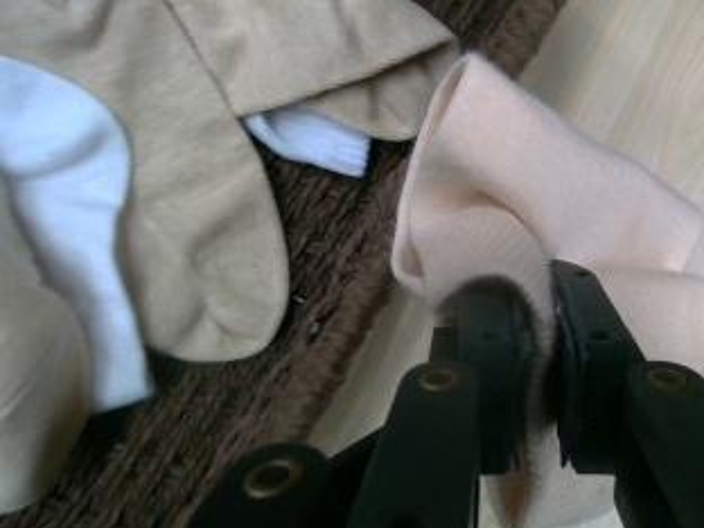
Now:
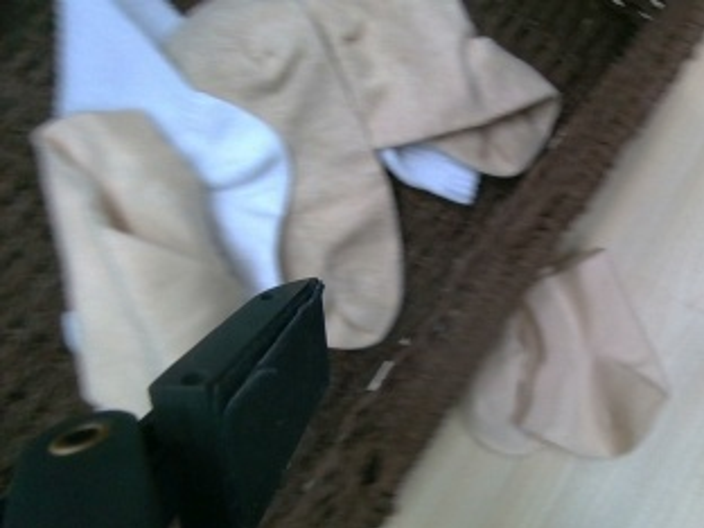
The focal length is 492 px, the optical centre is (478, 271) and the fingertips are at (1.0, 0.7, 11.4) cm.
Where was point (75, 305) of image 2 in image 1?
out of view
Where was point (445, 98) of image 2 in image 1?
[316, 47]
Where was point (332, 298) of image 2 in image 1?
[202, 302]
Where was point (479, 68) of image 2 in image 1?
[354, 9]
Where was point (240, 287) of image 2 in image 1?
[61, 300]
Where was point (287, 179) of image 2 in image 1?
[123, 159]
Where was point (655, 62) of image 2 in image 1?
out of view
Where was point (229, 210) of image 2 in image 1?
[44, 203]
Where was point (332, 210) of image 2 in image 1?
[190, 195]
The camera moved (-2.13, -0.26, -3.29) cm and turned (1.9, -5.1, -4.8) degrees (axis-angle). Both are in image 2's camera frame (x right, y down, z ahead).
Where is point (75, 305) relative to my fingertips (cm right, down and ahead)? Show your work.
Match in image 1: out of view, so can't triangulate
Depth by eye: about 18.4 cm
Right of the camera: about -15.3 cm
Down from the camera: about 1.3 cm
From the fingertips = (right, down, depth) - fingertips = (-15.3, 1.3, 18.4) - (1.0, 0.7, 11.4) = (-16.3, 0.6, 7.0) cm
Between the fingers? no
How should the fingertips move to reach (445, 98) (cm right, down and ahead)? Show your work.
Match in image 1: (316, 47)
Lens distortion: small
Corrected for the turn = (316, 47) rotated by (-1.9, 5.1, 4.8) degrees = (383, 61)
Disparity in x = 383 - 445 = -62 px
Pixels from centre = 383 - 478 = -95 px
Depth = (focal length * move right - pixels from centre * move ahead) / disparity = (492 * (-2.13) - (-95) * (-3.29)) / (-62) = (-1047.96 - 312.55) / (-62) = -1360.51 / (-62) = 21.9 cm
Right of the camera = (x - centre x) * depth / focal length = (445 - 478) * 21.9 / 492 = -1.5 cm
Down from the camera = (y - centre y) * depth / focal length = (98 - 271) * 21.9 / 492 = -7.7 cm
From the fingertips = (right, down, depth) - fingertips = (-1.5, -7.7, 21.9) - (1.0, 0.7, 11.4) = (-2.5, -8.4, 10.5) cm
Between the fingers? no
